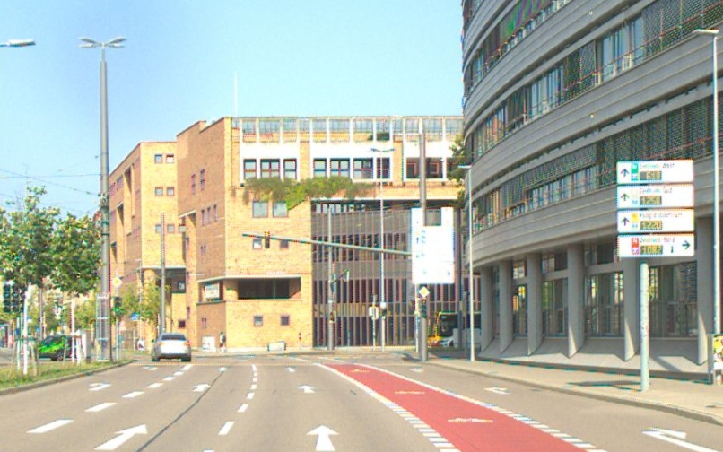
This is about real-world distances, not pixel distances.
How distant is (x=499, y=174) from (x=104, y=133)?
60.2ft

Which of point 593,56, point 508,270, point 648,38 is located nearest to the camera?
point 648,38

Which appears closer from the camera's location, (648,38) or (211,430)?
(211,430)

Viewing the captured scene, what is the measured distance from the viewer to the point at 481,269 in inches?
2769

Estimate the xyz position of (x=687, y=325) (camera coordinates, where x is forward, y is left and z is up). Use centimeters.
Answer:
(4365, -986, -285)

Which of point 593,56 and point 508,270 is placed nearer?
point 593,56

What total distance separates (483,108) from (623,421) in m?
43.7

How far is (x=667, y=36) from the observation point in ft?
139

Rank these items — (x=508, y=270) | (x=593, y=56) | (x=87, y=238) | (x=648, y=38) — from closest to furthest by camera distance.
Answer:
(x=648, y=38) → (x=593, y=56) → (x=87, y=238) → (x=508, y=270)

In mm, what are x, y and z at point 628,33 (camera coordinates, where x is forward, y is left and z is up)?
(45602, -8297, 5692)

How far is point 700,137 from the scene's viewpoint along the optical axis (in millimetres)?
39903

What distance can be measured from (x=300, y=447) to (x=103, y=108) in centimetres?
5048

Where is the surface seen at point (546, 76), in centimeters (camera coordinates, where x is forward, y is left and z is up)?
(5451, -691, 527)

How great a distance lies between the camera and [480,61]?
68134 mm

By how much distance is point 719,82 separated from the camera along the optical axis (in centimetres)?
3824

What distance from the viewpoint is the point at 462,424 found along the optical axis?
22840mm

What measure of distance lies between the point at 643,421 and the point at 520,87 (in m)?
35.1

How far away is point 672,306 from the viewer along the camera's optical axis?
4832 cm

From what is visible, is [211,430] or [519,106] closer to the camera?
[211,430]

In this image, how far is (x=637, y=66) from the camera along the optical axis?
1745 inches

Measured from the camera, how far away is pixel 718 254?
123ft

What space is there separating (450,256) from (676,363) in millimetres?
35523

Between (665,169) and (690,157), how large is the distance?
5.73m
